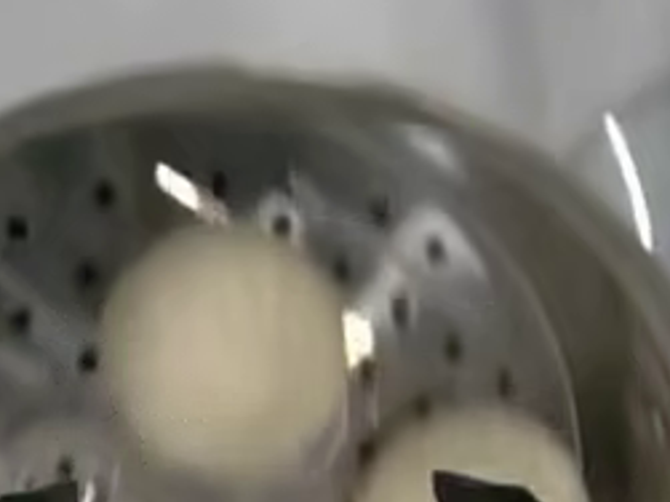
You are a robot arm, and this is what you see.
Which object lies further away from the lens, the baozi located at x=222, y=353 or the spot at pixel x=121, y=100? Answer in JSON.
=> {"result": "baozi located at x=222, y=353"}
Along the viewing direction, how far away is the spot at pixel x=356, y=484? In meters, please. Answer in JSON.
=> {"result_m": 0.297}
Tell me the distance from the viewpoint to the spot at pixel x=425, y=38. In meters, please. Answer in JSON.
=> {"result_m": 0.450}
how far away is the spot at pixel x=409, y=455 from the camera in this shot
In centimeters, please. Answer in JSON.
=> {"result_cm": 28.7}
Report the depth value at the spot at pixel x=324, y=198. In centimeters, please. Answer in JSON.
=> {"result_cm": 28.3}
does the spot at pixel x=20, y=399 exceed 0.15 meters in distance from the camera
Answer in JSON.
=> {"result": true}
